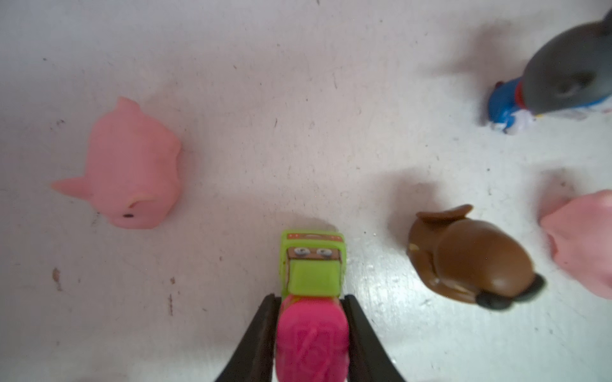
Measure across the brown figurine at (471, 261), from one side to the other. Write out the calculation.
Physical size ~ 3.1 cm
Edge pixels: (444, 295), (498, 228)
Apparent size = sqrt((498 - 444)**2 + (295 - 228)**2) = 86 px
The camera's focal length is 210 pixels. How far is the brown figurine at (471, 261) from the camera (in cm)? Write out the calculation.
Distance = focal length * physical size / apparent size = 210 * 3.1 / 86 = 7.6 cm
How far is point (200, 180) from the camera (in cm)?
10.4
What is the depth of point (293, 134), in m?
0.10
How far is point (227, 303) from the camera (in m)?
0.11
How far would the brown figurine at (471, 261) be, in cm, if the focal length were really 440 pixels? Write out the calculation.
Distance = focal length * physical size / apparent size = 440 * 3.1 / 86 = 15.9 cm
